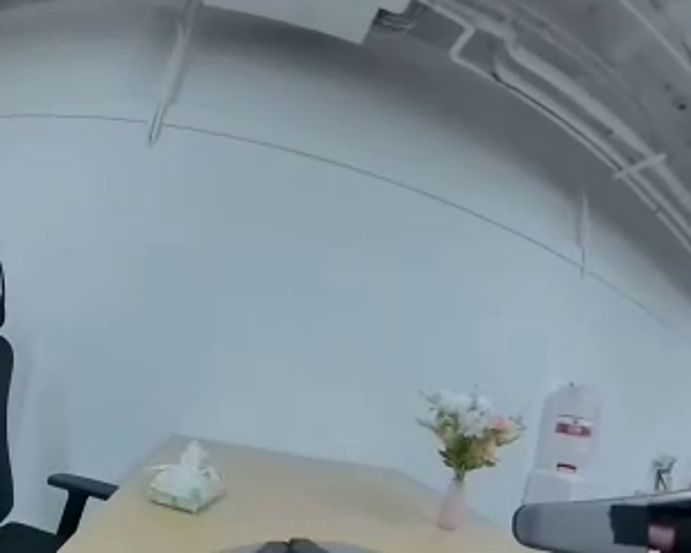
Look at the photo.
Input: Which one is more distant from the lens: the point at x=472, y=298 or the point at x=200, y=520?
Output: point at x=472, y=298
Input: Tell me the distance between the point at x=200, y=520 and the point at x=207, y=75. (in meters) Round it. Leave out the unit.
Output: 2.0
Input: In this picture, how far from the camera is the point at x=279, y=320, in meters? Round it. Leave out the unit.
Output: 1.4
